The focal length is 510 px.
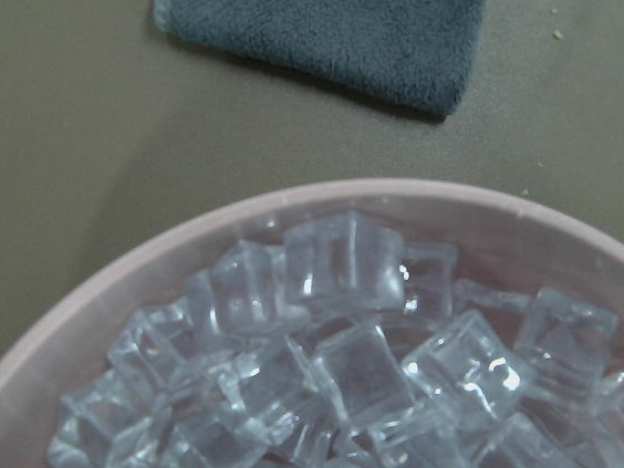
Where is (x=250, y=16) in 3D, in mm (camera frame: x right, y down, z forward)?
(-23, -82, 192)

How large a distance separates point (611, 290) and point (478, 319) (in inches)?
1.32

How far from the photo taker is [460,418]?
0.136 meters

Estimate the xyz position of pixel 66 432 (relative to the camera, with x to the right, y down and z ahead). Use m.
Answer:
(-0.061, 0.050, 0.127)

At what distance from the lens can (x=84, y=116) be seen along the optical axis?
0.196 metres

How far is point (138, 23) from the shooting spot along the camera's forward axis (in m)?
0.200

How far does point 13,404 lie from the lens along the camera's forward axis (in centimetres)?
10.7

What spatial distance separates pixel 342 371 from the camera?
13.7 cm

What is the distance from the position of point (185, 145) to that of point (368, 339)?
0.109 meters

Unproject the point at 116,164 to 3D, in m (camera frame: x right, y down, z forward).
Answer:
(-0.075, -0.027, 0.197)

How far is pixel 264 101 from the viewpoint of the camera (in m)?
0.204

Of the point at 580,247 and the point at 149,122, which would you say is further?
the point at 149,122

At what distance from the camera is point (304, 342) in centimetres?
13.7

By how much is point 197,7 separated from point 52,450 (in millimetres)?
154

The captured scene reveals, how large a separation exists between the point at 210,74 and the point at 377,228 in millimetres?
112

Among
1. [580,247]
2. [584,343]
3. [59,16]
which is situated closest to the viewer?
[580,247]

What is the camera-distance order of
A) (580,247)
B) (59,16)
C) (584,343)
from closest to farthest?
(580,247) < (584,343) < (59,16)

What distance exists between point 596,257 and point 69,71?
0.189m

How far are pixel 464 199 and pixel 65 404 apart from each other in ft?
0.347

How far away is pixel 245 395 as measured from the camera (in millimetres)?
134

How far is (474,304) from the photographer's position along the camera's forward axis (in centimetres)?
14.3

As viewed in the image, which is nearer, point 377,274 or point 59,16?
point 377,274

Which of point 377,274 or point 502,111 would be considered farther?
point 502,111
